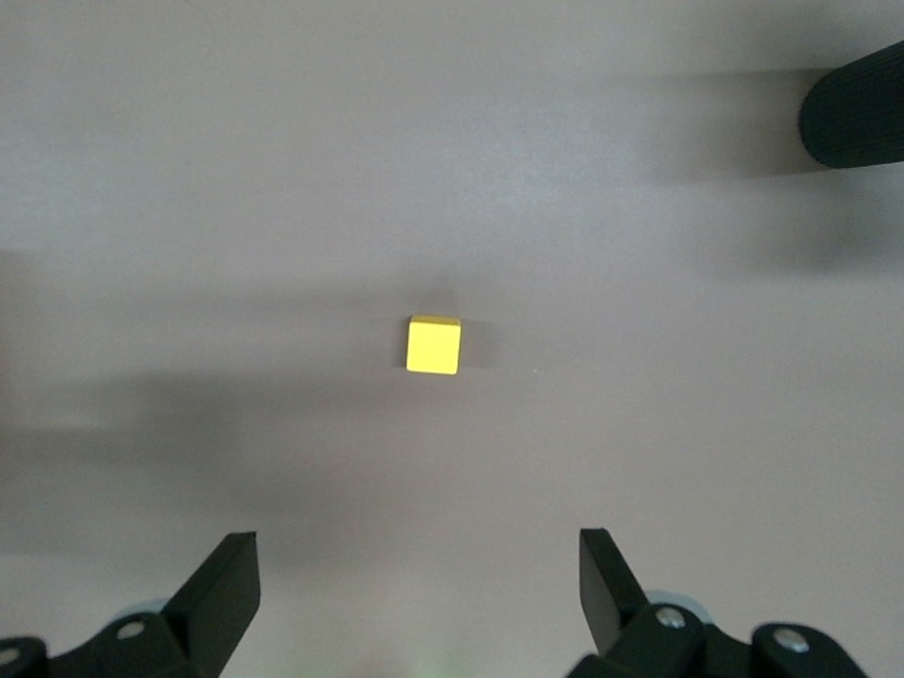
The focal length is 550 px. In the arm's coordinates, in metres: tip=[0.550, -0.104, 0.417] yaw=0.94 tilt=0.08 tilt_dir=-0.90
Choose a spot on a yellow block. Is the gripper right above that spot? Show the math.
Yellow block: at (434, 338)
Going straight down, the gripper lands at: (448, 328)
Offset right in the image: about -0.014 m
Offset up in the image: about -0.010 m
Image right, in the arm's axes = (cos(yaw), sin(yaw)) = (cos(0.94), sin(0.94)) = (0.590, 0.808)
Image up, in the arm's axes = (-sin(yaw), cos(yaw)) = (-0.808, 0.590)
Move = offset right * image right + offset up * image up = -0.014 * (0.590, 0.808) + (-0.010) * (-0.808, 0.590) = (0.000, -0.017) m
Goal = tip + move = (0.550, -0.104) + (0.000, -0.017) = (0.550, -0.121) m
Distance to move = sqrt(0.000^2 + (-0.017)^2) = 0.017 m
Lined up (within 0.02 m)? 0.017 < 0.02, so yes
